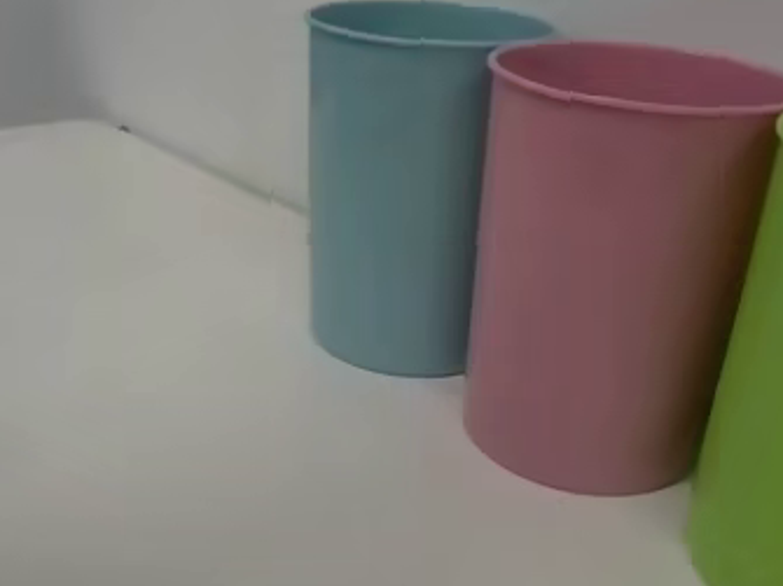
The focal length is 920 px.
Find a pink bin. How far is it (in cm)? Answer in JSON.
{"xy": [615, 236], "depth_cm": 44.5}
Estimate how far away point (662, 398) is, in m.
0.493
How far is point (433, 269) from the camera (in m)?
0.588
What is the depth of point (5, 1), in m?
1.224
